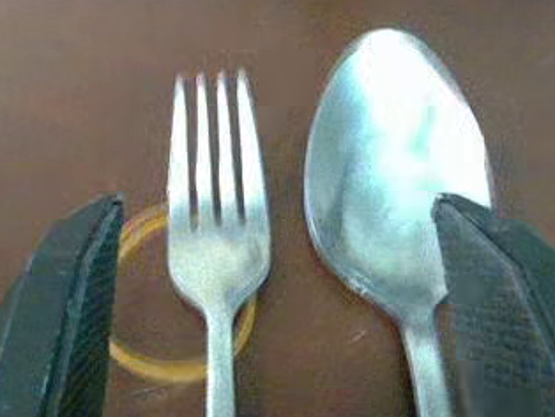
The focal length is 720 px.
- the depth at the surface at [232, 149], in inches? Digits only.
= 6.3
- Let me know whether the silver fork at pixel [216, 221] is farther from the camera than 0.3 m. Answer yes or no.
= No.
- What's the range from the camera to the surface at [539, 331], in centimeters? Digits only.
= 8.3
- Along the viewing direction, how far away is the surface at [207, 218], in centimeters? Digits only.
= 15.0
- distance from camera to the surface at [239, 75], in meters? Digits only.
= 0.178
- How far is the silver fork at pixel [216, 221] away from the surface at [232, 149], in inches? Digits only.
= 0.8
